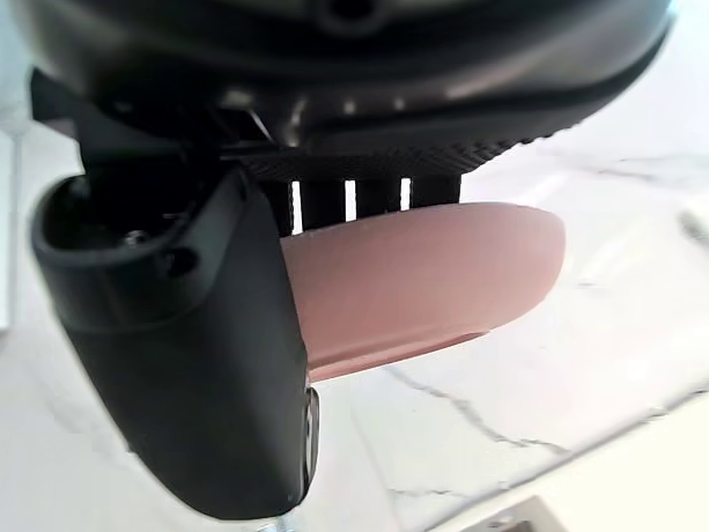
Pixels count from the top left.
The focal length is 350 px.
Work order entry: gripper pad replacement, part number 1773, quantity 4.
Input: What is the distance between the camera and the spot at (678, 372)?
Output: Close to 44.2 cm.
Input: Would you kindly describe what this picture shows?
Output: It shows a close-up of black gripper hardware beside a smooth, rounded pink object, with a white surface with grey veins in the background.
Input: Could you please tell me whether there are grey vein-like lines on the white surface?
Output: Yes, there are.
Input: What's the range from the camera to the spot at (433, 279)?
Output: It's 8.0 cm away.
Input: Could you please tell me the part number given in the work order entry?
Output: Part number 1773
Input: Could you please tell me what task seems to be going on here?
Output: A black gripper seems to be holding or handling a smooth pink object above a white marbled surface.
